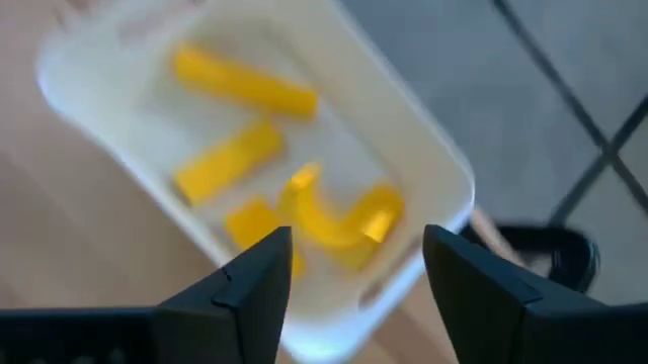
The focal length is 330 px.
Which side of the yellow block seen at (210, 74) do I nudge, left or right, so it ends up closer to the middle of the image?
left
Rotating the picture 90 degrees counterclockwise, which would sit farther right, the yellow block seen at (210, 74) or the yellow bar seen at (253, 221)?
the yellow bar
